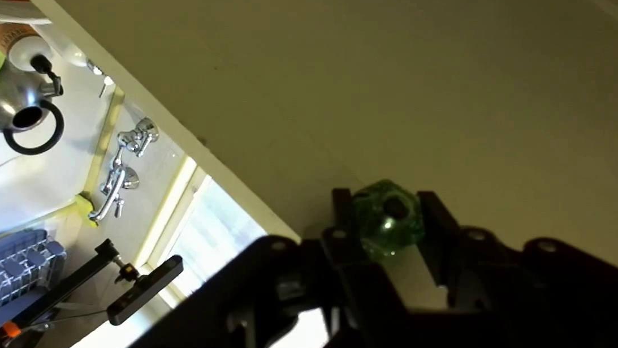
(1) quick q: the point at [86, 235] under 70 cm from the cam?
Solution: No
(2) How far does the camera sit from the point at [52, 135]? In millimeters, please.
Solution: 1001
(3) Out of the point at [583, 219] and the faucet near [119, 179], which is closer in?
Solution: point at [583, 219]
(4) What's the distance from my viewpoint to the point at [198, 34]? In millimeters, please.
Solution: 209
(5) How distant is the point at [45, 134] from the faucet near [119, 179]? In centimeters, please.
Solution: 21.1
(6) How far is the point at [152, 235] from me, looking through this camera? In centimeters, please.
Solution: 120.2
